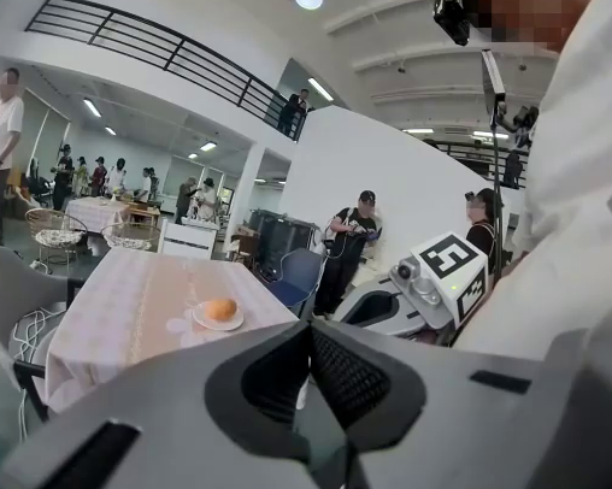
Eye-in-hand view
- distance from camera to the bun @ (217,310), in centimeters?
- 48.0 cm.
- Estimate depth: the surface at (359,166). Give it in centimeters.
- 285.7 cm.
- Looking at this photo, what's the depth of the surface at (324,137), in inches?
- 135.5 in.
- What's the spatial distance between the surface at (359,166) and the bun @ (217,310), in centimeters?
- 304.7 cm.
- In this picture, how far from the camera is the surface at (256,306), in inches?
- 26.2 in.
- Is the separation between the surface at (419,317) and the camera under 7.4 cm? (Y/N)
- N.
